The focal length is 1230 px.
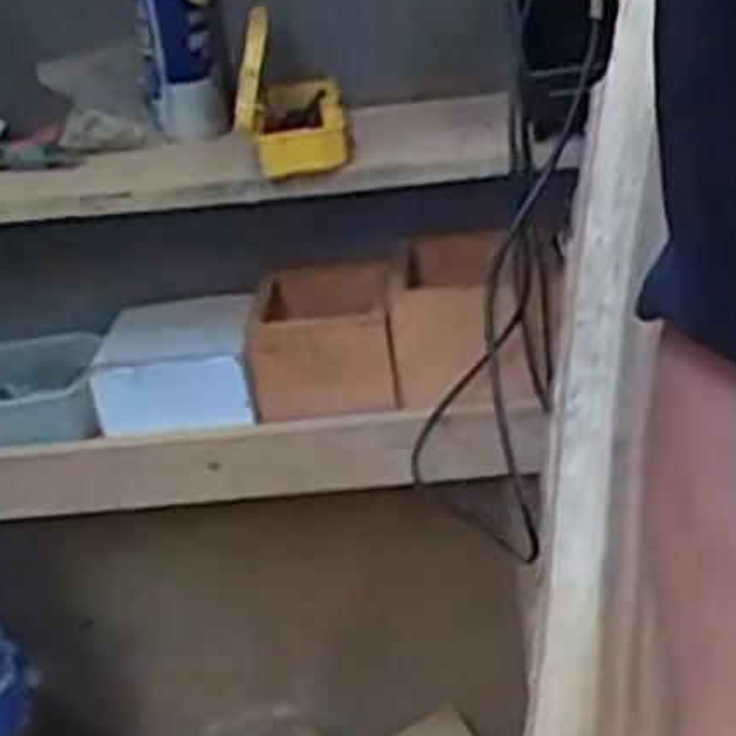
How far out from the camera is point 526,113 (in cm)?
90.2

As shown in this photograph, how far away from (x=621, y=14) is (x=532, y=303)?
0.976 feet

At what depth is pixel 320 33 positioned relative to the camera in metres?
1.08

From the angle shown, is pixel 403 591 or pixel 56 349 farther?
pixel 403 591

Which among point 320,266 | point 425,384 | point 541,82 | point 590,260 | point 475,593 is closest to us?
point 590,260

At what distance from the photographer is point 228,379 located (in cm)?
111.4

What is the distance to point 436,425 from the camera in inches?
41.47

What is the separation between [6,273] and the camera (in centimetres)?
116.2

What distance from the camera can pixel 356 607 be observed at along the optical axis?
1.48m

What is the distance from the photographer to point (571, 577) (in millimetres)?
868

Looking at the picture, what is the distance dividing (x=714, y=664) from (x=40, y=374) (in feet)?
3.41

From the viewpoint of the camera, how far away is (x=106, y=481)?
46.82 inches

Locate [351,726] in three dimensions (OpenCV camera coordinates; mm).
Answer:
(-21, 457, 1548)

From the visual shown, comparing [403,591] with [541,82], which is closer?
[541,82]

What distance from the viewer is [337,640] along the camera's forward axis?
151.3 cm

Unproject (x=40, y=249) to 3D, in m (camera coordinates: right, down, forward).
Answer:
(-0.312, -0.113, 1.181)

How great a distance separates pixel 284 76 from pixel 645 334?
17.36 inches

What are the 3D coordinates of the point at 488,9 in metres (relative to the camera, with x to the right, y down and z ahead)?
(0.110, -0.326, 1.128)

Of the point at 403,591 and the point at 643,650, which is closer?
the point at 643,650

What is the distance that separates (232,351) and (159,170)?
178 mm

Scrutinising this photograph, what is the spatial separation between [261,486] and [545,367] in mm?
276

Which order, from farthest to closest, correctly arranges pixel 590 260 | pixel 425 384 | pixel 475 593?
1. pixel 475 593
2. pixel 425 384
3. pixel 590 260

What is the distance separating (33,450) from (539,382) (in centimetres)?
48.7
